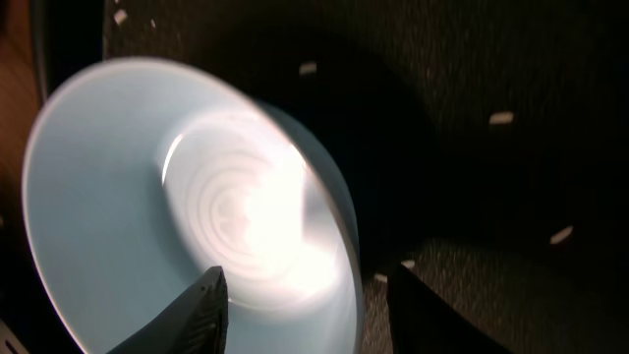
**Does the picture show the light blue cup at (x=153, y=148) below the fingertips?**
No.

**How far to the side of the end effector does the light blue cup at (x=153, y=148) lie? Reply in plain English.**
With respect to the gripper tips, the lateral displacement of the light blue cup at (x=153, y=148) is 6.6 cm to the left.

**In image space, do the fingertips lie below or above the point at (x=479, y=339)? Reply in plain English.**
The fingertips appear above the point at (x=479, y=339) in the image.

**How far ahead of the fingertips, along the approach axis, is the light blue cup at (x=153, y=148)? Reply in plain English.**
To be level with the light blue cup at (x=153, y=148), the gripper must still advance 5.3 cm.

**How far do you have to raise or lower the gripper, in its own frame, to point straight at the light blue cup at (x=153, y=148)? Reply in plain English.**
The up/down offset of the light blue cup at (x=153, y=148) from the tool axis, in gripper coordinates, is 2.6 cm up.

